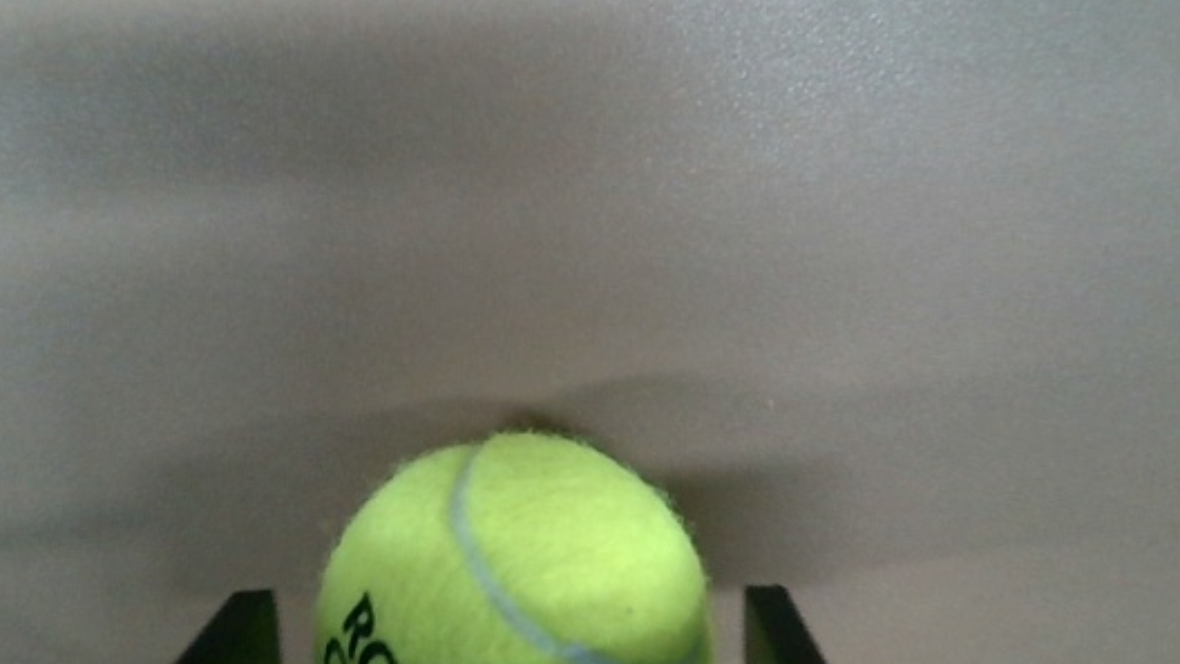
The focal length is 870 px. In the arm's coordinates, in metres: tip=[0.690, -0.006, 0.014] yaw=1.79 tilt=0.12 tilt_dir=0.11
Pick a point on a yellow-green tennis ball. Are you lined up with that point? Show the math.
Yellow-green tennis ball: pixel (515, 633)
Going straight down, the gripper lands at: (511, 611)
Gap right in the picture ≈ 0.004 m
Gap up in the picture ≈ 0.022 m (measured in the arm's xy plane; from this camera angle, the point appears below the landing spot)
Picture right, in the arm's axes = (cos(yaw), sin(yaw)) = (cos(1.79), sin(1.79)) = (-0.217, 0.976)
Picture up, in the arm's axes = (-sin(yaw), cos(yaw)) = (-0.976, -0.217)
Move = gap right × picture right + gap up × picture up = 0.004 × (-0.217, 0.976) + 0.022 × (-0.976, -0.217) = (-0.022, -0.001) m
Target = tip + move = (0.690, -0.006) + (-0.022, -0.001) = (0.668, -0.007) m
Length of the move = √((-0.022)² + (-0.001)²) = 0.022 m
Lined up (within 0.02 m)? 0.022 ≥ 0.02, so no
